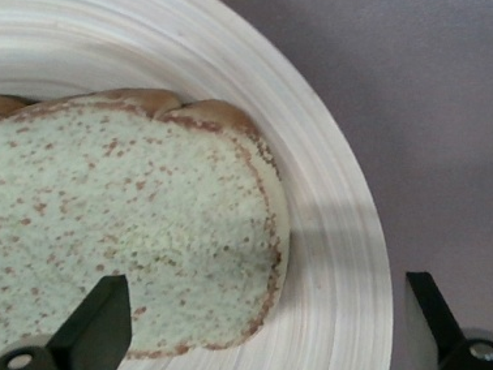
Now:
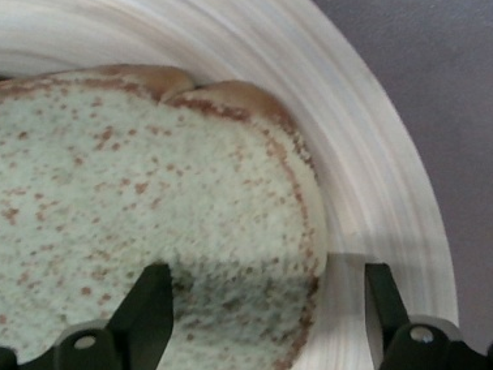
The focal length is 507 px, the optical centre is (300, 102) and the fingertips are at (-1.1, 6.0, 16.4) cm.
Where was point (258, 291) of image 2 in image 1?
[233, 264]
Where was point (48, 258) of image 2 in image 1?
[70, 242]
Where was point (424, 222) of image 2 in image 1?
[361, 205]
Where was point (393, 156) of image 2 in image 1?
[334, 156]
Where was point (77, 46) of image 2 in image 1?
[89, 75]
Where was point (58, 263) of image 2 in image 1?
[77, 246]
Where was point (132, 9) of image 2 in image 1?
[130, 46]
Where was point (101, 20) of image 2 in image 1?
[106, 54]
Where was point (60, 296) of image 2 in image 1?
[80, 272]
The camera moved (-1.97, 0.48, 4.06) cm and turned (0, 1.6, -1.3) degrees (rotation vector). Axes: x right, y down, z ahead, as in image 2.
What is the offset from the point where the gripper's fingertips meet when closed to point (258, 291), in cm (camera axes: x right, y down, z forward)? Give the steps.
In image 1: (233, 264)
Lens distortion: small
Without the rotation = (233, 264) rotated by (0, -1.6, 1.3) degrees = (215, 263)
Parallax in x = 215 - 258 = -43 px
Pixels from centre = 215 - 300 = -85 px
Depth = (focal length · move right - pixels from centre · move ahead) / parallax = (507 · (-1.97) - (-85) · 4.06) / (-43) = (-998.79 - (-345.1)) / (-43) = -653.69 / (-43) = 15.2 cm
Right of the camera = (x - centre x) · depth / focal length = (258 - 300) · 15.2 / 507 = -1.3 cm
Down from the camera = (y - centre y) · depth / focal length = (291 - 102) · 15.2 / 507 = 5.7 cm
From the fingertips = (right, down, depth) - fingertips = (-1.3, 5.7, 15.2) - (-1.1, 6.0, 16.4) = (-0.2, -0.3, -1.2) cm
Would closing now pinch that exact spot? yes
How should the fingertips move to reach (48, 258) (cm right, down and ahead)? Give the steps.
In image 1: (70, 242)
Lens distortion: small
Without the rotation = (70, 242) rotated by (0, -1.6, 1.3) degrees = (50, 238)
Parallax in y = 238 - 258 = -20 px
Pixels from centre = 238 - 102 = 136 px
Depth = (focal length · move down - pixels from centre · move ahead) / parallax = (507 · 0.48 - 136 · 4.06) / (-20) = (243.36 - 552.16) / (-20) = -308.8 / (-20) = 15.4 cm
Right of the camera = (x - centre x) · depth / focal length = (48 - 300) · 15.4 / 507 = -7.7 cm
Down from the camera = (y - centre y) · depth / focal length = (258 - 102) · 15.4 / 507 = 4.7 cm
From the fingertips = (right, down, depth) - fingertips = (-7.7, 4.7, 15.4) - (-1.1, 6.0, 16.4) = (-6.6, -1.3, -1.0) cm
Would closing now pinch that exact spot? no
